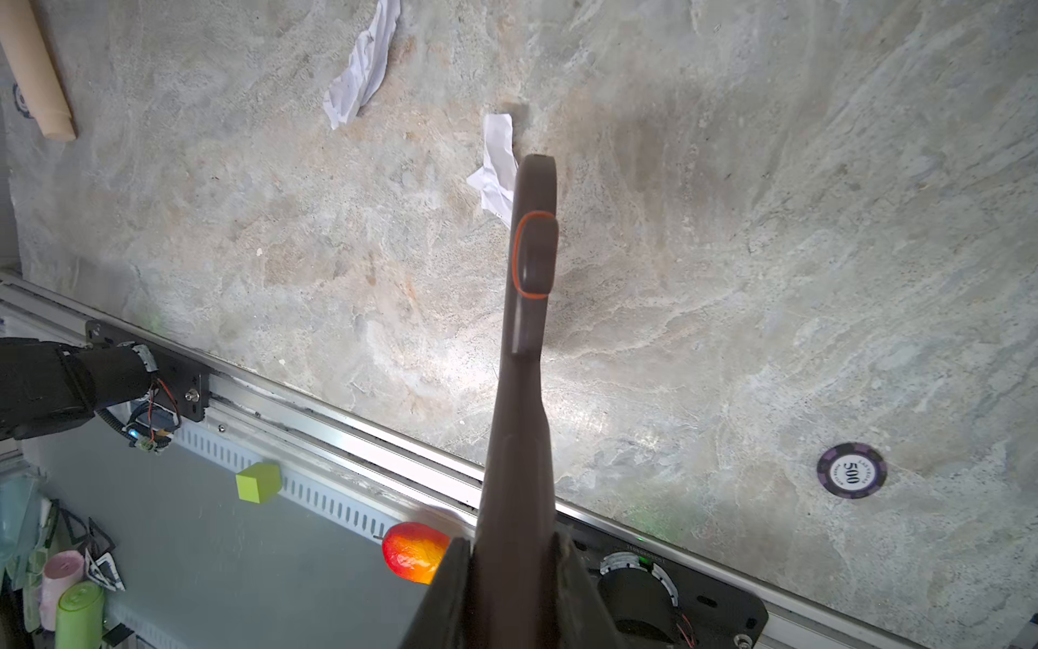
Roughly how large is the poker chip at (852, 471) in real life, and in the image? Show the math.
Physical size ≈ 4.0 cm
Opposite edges: (852, 442), (852, 498)
Size in pixels = 498 − 442 = 56 px
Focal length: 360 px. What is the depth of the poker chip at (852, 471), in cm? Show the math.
Depth = focal length × physical size ÷ size in pixels = 360 × 4.0 ÷ 56 = 25.7 cm
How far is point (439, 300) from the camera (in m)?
0.335
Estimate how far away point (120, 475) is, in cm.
53.0
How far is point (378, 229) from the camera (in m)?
0.338
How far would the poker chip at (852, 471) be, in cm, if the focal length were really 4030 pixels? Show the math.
Depth = focal length × physical size ÷ size in pixels = 4030 × 4.0 ÷ 56 = 287.9 cm
